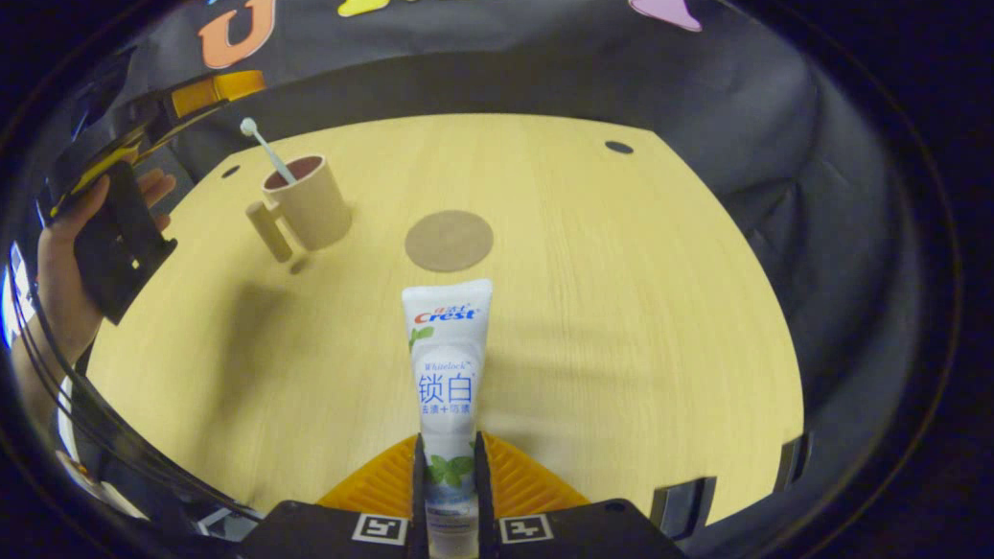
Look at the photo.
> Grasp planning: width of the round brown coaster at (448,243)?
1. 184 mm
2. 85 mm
2
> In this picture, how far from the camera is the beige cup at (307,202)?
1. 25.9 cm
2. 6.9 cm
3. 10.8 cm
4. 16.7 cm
1
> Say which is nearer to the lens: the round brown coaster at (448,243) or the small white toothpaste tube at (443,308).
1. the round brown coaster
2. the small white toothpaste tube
2
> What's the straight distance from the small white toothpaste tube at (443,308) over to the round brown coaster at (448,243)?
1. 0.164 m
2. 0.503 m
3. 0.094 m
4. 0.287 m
1
